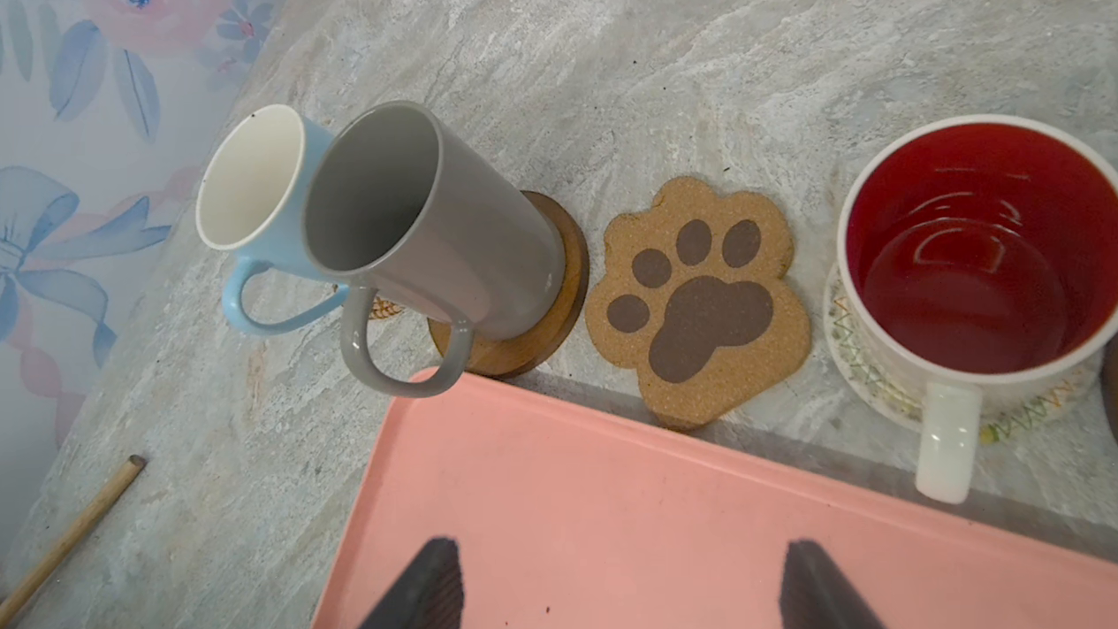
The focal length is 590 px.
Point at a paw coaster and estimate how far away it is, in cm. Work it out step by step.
Pixel: (698, 301)
Edge pixels: (601, 353), (792, 242)
Size in the image = sqrt((792 - 601)**2 + (353 - 242)**2) = 221 px
True size ~ 11.3 cm
Distance from the camera = focal length * true size / size in the image = 590 * 11.3 / 221 = 30.2 cm
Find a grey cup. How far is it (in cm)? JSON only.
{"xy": [431, 227], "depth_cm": 24.6}
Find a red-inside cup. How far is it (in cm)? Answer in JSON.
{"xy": [988, 254], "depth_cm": 25.1}
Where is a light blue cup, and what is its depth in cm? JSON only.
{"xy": [256, 190], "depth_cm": 36.8}
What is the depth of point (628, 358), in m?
0.312
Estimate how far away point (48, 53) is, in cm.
52.4
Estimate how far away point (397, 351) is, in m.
0.387
